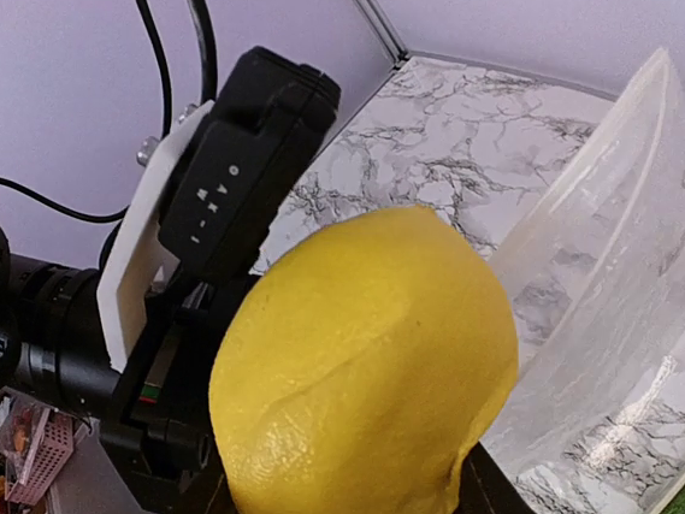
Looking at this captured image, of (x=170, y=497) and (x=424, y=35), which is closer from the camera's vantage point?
(x=170, y=497)

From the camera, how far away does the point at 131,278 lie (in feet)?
0.331

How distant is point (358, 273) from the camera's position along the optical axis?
0.243 feet

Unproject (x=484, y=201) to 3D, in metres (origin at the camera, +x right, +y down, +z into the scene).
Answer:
(0.177, -0.068, 0.494)

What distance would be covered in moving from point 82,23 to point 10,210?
1.037 ft

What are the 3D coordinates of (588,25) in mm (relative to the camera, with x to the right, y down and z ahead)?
(313, -290, 406)

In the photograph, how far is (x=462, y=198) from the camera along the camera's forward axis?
1.686ft

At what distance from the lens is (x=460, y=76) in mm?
633

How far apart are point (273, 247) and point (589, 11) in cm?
57.9

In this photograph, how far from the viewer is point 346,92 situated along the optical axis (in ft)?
2.594

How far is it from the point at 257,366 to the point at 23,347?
0.349 feet

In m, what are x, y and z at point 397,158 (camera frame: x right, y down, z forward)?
(0.084, -0.149, 0.616)

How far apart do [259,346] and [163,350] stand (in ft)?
0.196

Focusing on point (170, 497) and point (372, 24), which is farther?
point (372, 24)

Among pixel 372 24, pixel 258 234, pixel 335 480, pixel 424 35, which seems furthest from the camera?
pixel 372 24

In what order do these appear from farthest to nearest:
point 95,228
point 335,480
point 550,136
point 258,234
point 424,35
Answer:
1. point 424,35
2. point 95,228
3. point 550,136
4. point 258,234
5. point 335,480

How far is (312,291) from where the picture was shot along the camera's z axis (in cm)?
7.5

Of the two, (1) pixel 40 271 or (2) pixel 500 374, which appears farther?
(1) pixel 40 271

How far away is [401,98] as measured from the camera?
2.253 feet

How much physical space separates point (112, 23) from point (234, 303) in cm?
60.2

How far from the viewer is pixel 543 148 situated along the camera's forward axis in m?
0.480

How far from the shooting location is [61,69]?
481 mm
